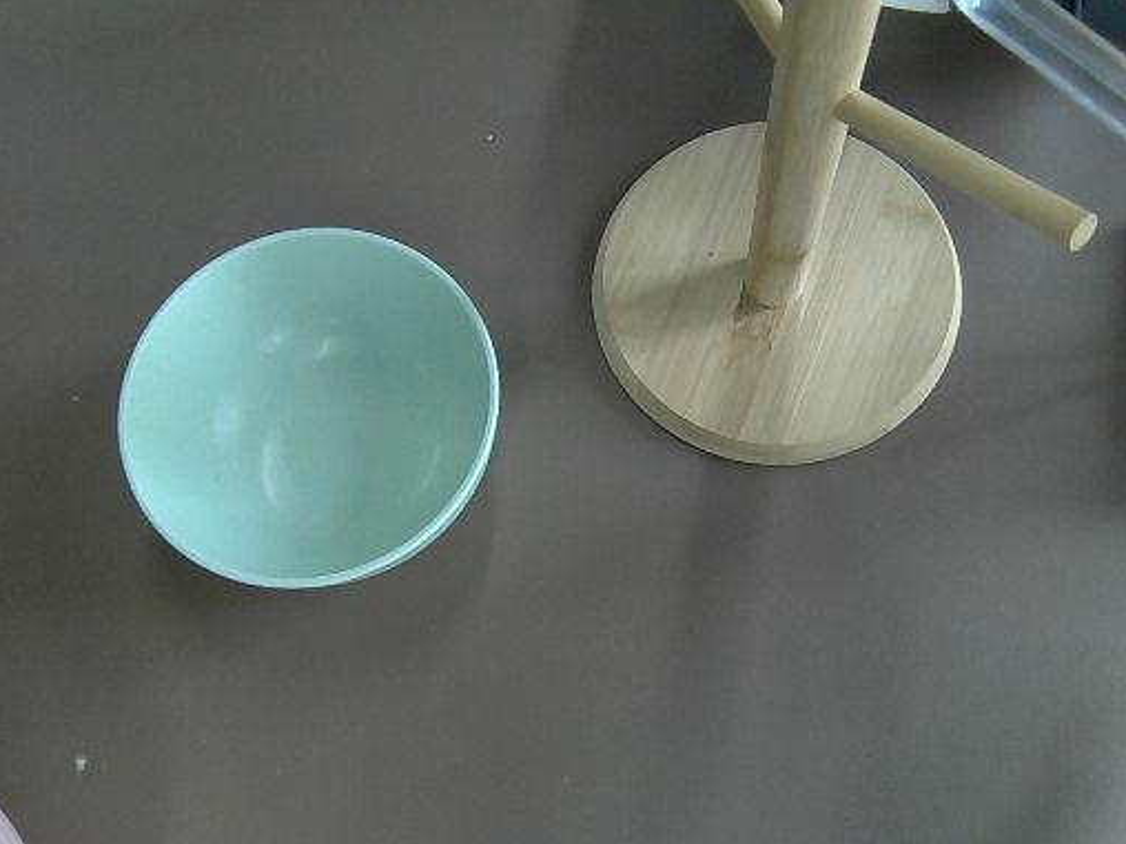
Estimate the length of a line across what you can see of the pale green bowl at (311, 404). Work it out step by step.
Actual span ≈ 13.4 cm
Edge pixels: (118, 408), (497, 408)
Span in pixels = 497 - 118 = 379 px
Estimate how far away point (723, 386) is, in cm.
40.5
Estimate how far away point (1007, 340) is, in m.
0.420
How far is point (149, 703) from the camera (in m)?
0.391
